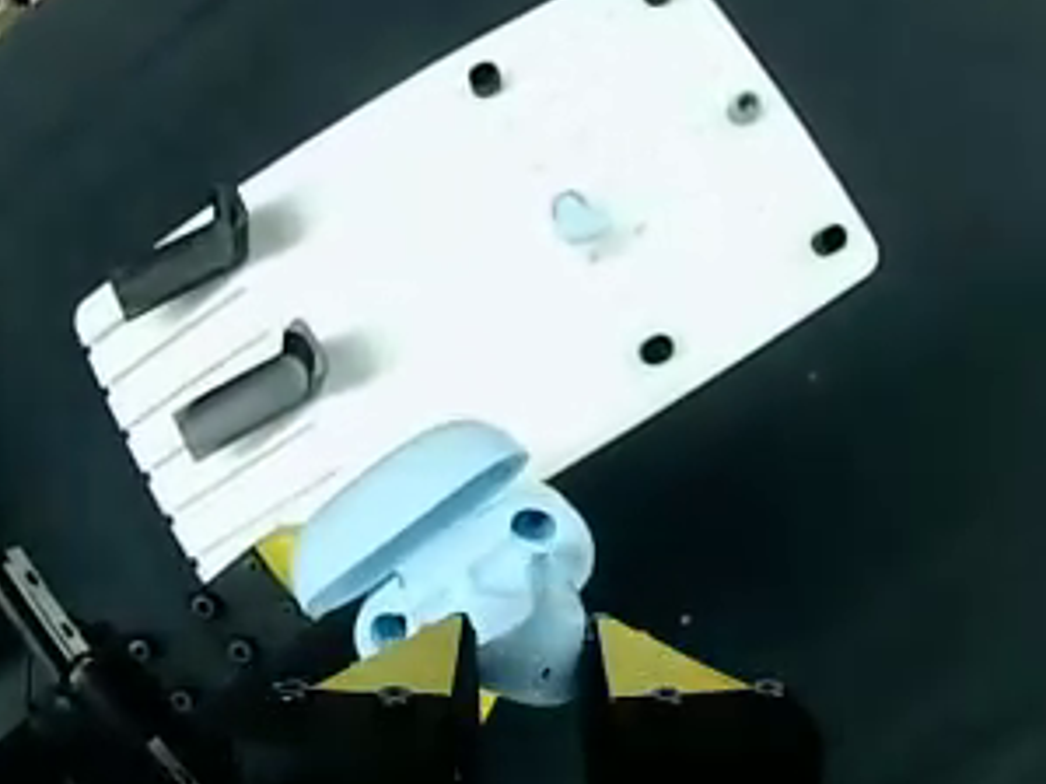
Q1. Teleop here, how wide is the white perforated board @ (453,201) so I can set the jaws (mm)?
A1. I'd put it at 156 millimetres.

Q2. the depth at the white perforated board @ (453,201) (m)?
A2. It's 0.272 metres away.

